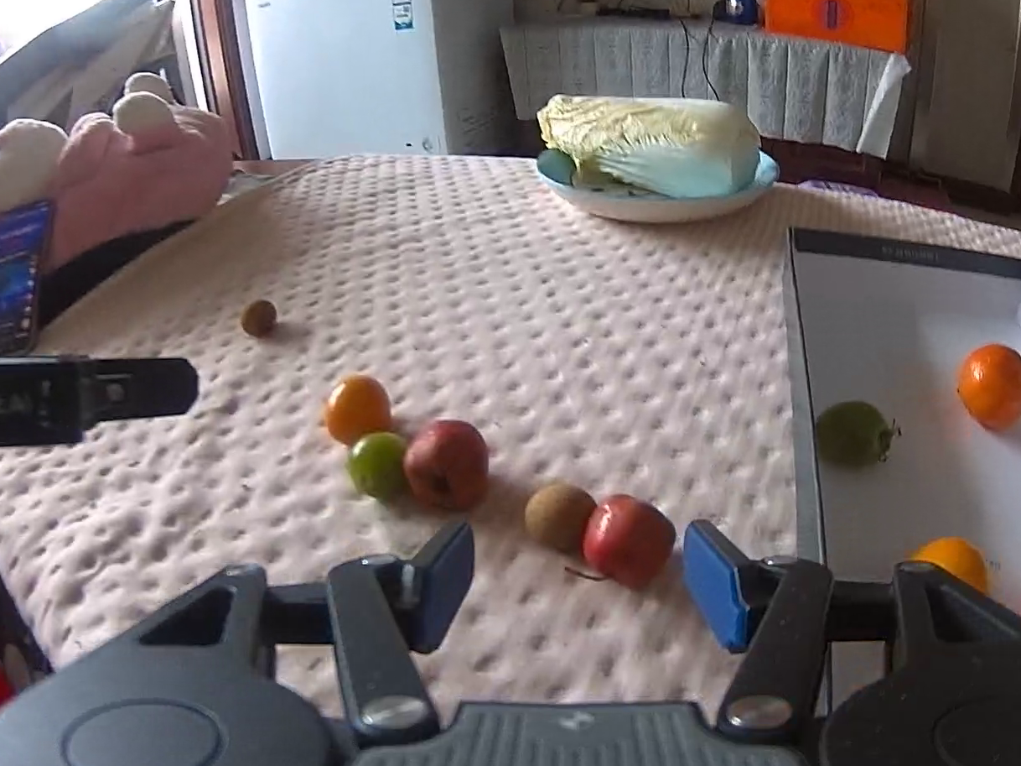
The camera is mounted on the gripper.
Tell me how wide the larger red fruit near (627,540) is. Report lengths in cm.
The larger red fruit near (627,540): about 3.0cm.
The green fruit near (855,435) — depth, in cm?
Approximately 23.6cm.
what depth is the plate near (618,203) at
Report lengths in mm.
Close to 447mm.
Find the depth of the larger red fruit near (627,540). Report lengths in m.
0.198m, roughly.
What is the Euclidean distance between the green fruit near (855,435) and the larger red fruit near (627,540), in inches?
approx 4.2in
